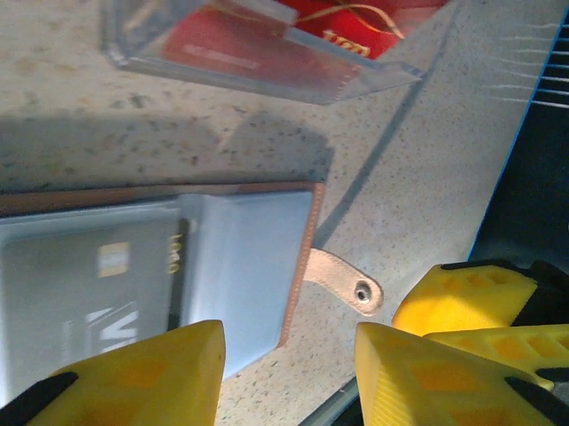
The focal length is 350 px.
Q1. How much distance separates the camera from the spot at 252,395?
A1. About 8.7 inches

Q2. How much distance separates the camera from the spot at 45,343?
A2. About 3.9 inches

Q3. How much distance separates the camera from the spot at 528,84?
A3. About 18.3 inches

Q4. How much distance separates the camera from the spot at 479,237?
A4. About 24.4 inches

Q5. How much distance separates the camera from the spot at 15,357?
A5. About 3.7 inches

